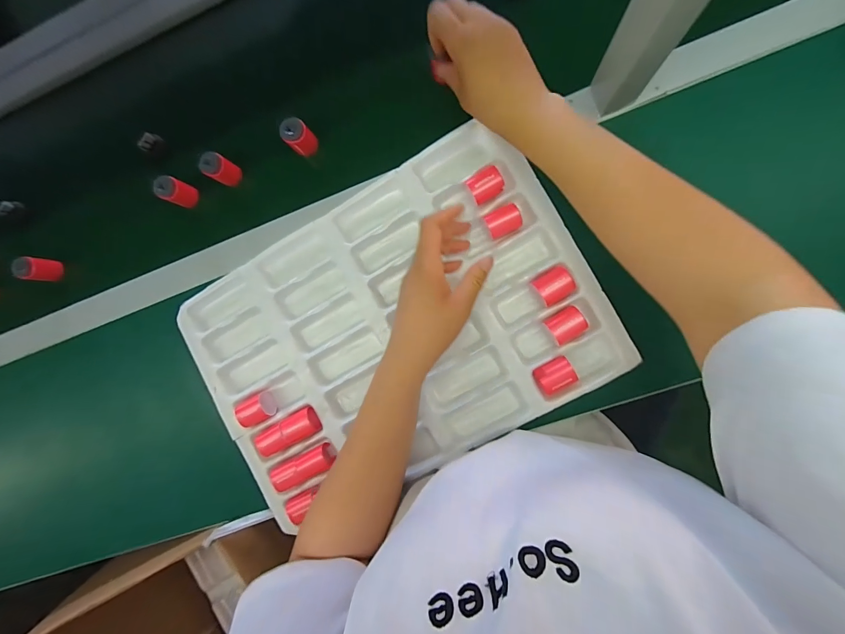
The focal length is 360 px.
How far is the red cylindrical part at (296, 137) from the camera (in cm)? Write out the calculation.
Endpoints: (282, 120), (315, 153)
Actual size ≈ 5.7 cm
Apparent size = sqrt((315 - 282)^2 + (153 - 120)^2) = 47 px
Depth = focal length * actual size / apparent size = 360 * 5.7 / 47 = 43.7 cm
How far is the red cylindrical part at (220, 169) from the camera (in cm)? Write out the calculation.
Endpoints: (199, 158), (242, 179)
Actual size ≈ 6.0 cm
Apparent size = sqrt((242 - 199)^2 + (179 - 158)^2) = 48 px
Depth = focal length * actual size / apparent size = 360 * 6.0 / 48 = 45.0 cm
